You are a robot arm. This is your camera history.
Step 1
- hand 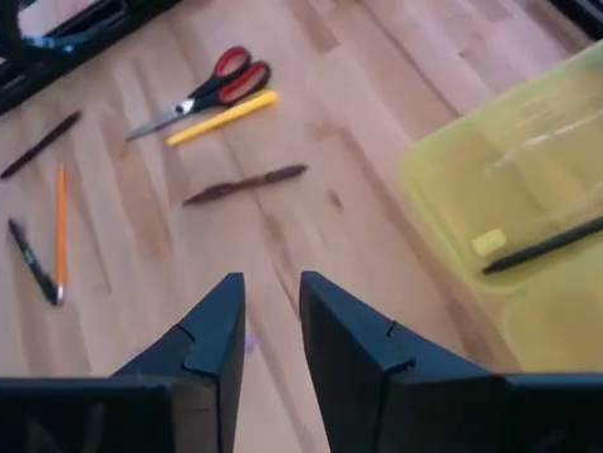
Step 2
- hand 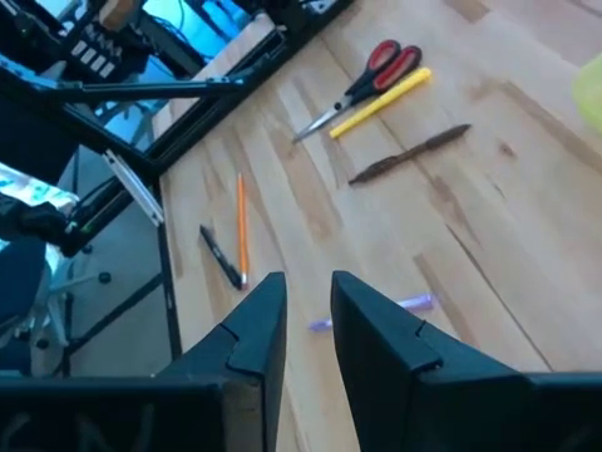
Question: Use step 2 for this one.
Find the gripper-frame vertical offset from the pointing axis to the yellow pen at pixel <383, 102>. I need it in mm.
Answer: Looks like 20 millimeters up.

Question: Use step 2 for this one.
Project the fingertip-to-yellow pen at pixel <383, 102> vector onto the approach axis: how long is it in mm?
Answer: 414 millimeters ahead.

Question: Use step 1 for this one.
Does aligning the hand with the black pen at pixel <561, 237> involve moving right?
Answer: yes

